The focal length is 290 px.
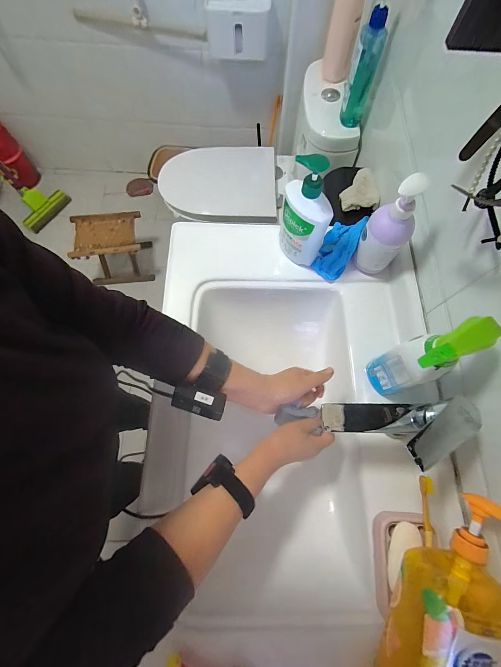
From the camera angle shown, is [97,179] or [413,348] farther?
[97,179]

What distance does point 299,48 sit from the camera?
3.406 ft

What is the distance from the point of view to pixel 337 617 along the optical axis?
40.2 centimetres

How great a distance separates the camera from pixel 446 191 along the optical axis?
1.611 feet

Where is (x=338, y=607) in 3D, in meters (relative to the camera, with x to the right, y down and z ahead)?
(0.127, 0.396, 0.412)

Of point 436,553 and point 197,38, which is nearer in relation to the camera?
point 436,553

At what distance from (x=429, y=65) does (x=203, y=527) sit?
107.1 cm

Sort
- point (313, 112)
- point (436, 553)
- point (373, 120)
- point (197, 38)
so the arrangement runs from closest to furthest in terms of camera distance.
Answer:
point (436, 553), point (373, 120), point (313, 112), point (197, 38)

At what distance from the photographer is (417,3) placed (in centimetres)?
64.5

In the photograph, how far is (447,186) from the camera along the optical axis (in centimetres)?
49.0

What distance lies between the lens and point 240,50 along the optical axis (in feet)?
3.603

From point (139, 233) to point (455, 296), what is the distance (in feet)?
4.837

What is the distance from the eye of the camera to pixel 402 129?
77.6cm

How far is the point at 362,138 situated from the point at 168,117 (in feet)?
3.349

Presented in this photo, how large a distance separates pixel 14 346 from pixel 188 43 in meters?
1.398

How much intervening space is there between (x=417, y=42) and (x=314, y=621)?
3.881 feet

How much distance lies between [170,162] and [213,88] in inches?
14.18

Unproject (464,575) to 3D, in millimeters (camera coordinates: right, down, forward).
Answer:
(248, 280, 326)

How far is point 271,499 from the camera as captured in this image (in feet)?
1.886

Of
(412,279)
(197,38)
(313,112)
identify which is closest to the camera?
(412,279)

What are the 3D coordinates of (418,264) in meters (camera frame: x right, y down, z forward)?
(0.318, -0.129, 0.538)

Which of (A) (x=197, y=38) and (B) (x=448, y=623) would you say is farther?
(A) (x=197, y=38)

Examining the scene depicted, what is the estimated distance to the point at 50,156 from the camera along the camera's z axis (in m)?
1.586
